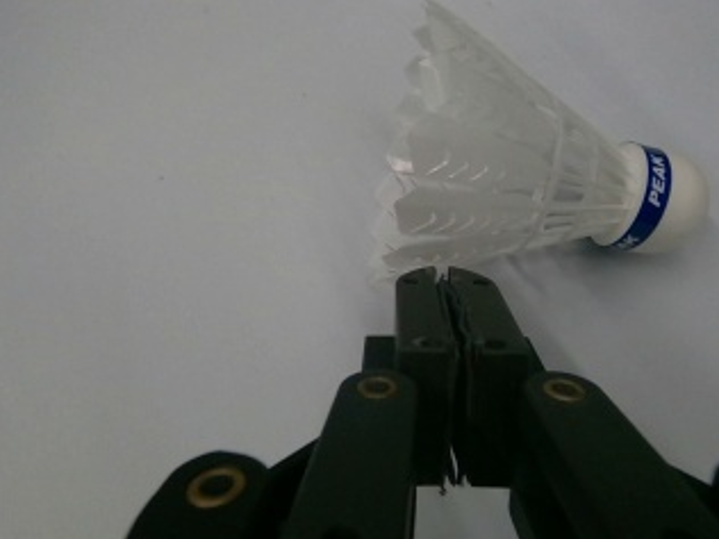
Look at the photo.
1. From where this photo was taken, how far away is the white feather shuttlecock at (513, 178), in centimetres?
9.3 centimetres.
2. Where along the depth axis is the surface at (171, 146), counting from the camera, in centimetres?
17.1 centimetres.
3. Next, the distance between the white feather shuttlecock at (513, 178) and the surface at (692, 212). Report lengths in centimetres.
5.6 centimetres.
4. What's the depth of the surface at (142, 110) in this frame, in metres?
0.179 metres.
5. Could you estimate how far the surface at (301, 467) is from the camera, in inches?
2.5 inches.
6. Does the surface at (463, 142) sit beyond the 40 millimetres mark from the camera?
Yes.
